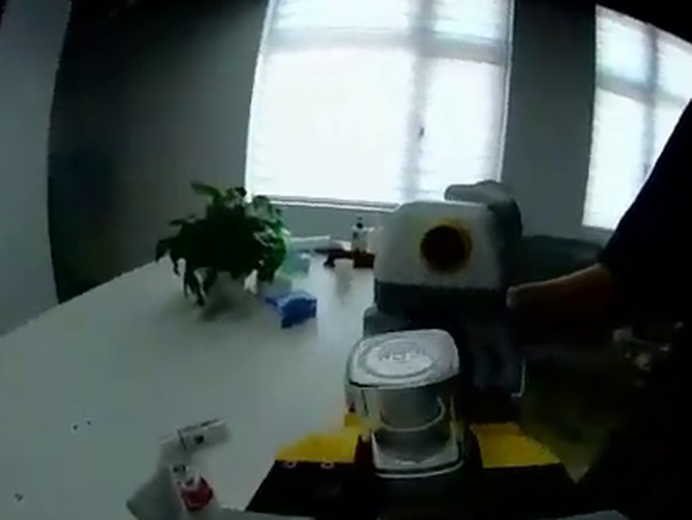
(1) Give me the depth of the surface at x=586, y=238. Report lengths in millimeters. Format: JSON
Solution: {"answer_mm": 2196}
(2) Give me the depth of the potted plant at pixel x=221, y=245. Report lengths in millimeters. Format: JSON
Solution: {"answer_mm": 995}
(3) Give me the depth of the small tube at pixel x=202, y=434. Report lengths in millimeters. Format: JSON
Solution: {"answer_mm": 494}
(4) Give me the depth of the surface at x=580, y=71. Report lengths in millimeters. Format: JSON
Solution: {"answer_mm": 1928}
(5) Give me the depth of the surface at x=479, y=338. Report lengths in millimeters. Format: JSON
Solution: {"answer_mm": 182}
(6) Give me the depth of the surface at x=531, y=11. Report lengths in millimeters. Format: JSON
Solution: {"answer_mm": 1891}
